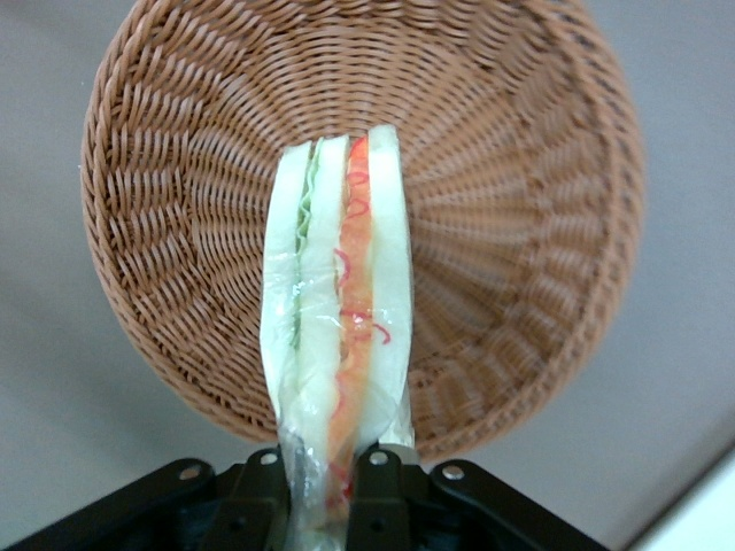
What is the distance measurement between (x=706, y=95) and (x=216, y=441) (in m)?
0.388

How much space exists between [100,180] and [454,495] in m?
0.241

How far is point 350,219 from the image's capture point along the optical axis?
153mm

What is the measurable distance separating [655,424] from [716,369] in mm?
51

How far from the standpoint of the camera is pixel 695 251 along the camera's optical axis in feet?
0.854

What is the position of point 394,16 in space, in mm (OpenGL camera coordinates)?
(13, 143, -238)

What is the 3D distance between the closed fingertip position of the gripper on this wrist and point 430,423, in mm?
115

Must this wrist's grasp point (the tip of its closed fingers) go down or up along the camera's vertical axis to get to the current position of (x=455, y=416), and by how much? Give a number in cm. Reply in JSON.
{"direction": "down", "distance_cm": 2.6}

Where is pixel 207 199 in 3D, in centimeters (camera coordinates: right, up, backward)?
(-10.2, 5.2, -27.8)

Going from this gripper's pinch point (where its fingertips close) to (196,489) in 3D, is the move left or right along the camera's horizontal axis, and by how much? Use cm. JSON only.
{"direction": "left", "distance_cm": 2.9}

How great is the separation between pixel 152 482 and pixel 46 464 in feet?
1.180

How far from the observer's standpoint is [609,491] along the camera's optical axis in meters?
0.309

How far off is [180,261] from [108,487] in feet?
0.732

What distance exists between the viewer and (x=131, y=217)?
261 mm

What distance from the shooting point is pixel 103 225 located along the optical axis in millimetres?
249

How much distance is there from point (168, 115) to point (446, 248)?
17.8cm

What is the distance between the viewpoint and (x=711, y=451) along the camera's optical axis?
0.291 m

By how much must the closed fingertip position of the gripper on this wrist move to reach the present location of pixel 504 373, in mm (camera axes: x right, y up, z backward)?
(88, 0, -90)

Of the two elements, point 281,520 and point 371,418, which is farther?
point 371,418

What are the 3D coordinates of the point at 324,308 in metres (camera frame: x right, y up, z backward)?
(-0.014, -0.008, -0.140)

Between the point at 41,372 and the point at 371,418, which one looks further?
the point at 41,372

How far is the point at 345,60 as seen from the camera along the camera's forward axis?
0.813 feet

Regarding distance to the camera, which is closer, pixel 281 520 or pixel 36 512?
pixel 281 520

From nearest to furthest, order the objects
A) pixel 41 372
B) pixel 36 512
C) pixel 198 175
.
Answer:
pixel 198 175, pixel 41 372, pixel 36 512

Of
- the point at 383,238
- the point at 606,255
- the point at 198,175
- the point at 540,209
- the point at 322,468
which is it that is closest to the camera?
the point at 322,468

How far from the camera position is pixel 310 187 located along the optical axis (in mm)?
163

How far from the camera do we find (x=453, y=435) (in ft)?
0.818
